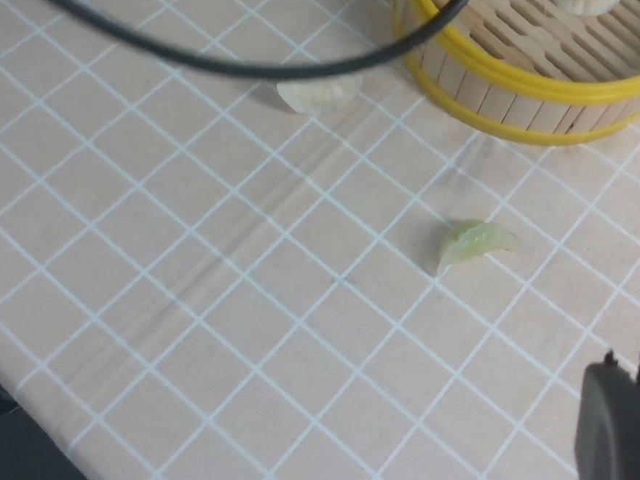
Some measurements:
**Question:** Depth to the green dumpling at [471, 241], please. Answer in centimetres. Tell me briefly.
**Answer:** Estimated at 42.2 centimetres.

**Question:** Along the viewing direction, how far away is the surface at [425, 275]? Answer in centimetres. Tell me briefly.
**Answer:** Maybe 44.0 centimetres.

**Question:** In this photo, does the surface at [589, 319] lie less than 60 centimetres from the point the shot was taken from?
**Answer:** yes

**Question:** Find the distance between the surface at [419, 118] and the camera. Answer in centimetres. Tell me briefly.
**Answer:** Approximately 48.9 centimetres.

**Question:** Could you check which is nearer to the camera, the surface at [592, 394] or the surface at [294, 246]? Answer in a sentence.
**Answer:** That's the surface at [592, 394].

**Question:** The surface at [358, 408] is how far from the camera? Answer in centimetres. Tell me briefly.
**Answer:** Estimated at 40.4 centimetres.

